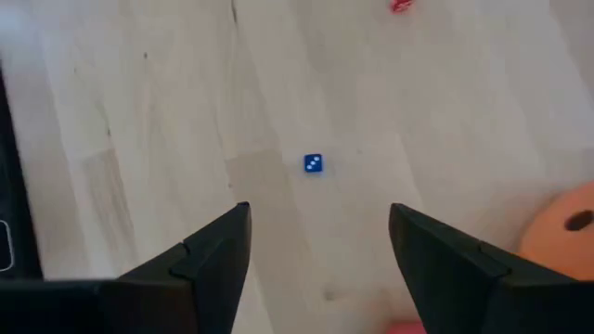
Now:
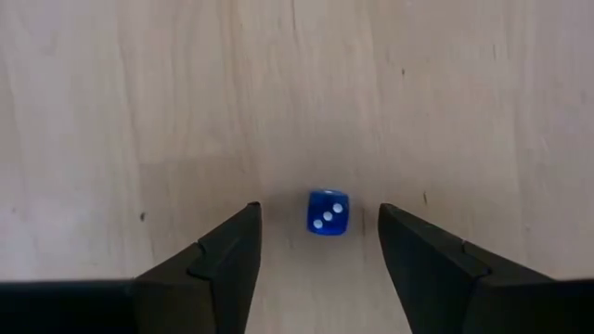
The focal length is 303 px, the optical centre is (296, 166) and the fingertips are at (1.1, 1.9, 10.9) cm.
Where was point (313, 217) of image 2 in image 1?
[307, 164]
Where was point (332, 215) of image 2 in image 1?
[315, 162]
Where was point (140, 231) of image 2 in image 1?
[229, 194]
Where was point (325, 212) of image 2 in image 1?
[311, 161]
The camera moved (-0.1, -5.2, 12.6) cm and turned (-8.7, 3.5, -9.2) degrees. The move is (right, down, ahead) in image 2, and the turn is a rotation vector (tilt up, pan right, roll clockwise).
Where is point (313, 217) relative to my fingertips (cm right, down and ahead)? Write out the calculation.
Match in image 1: (307, 164)
Lens distortion: small
Without the rotation = (307, 164) rotated by (8.7, -3.5, 9.2) degrees = (292, 118)
Disparity in y = 118 - 217 = -99 px
Pixels from centre = 118 - 166 = -48 px
Depth = (focal length × move down - pixels from centre × move ahead) / disparity = (303 × (-5.2) - (-48) × 12.6) / (-99) = (-1575.6 - (-604.8)) / (-99) = -970.8 / (-99) = 9.8 cm
Right of the camera = (x - centre x) × depth / focal length = (313 - 296) × 9.8 / 303 = 0.5 cm
Down from the camera = (y - centre y) × depth / focal length = (217 - 166) × 9.8 / 303 = 1.6 cm
From the fingertips = (right, down, depth) - fingertips = (0.5, 1.6, 9.8) - (1.1, 1.9, 10.9) = (-0.6, -0.3, -1.1) cm
Would the fingertips close on that exact spot? yes
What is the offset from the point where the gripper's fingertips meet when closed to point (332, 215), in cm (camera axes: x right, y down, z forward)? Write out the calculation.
Match in image 1: (315, 162)
Lens distortion: small
Without the rotation = (315, 162) rotated by (8.7, -3.5, 9.2) degrees = (301, 117)
Disparity in y = 117 - 215 = -98 px
Pixels from centre = 117 - 166 = -49 px
Depth = (focal length × move down - pixels from centre × move ahead) / disparity = (303 × (-5.2) - (-49) × 12.6) / (-98) = (-1575.6 - (-617.4)) / (-98) = -958.2 / (-98) = 9.8 cm
Right of the camera = (x - centre x) × depth / focal length = (332 - 296) × 9.8 / 303 = 1.2 cm
Down from the camera = (y - centre y) × depth / focal length = (215 - 166) × 9.8 / 303 = 1.6 cm
From the fingertips = (right, down, depth) - fingertips = (1.2, 1.6, 9.8) - (1.1, 1.9, 10.9) = (0.1, -0.3, -1.1) cm
Would the fingertips close on that exact spot? yes
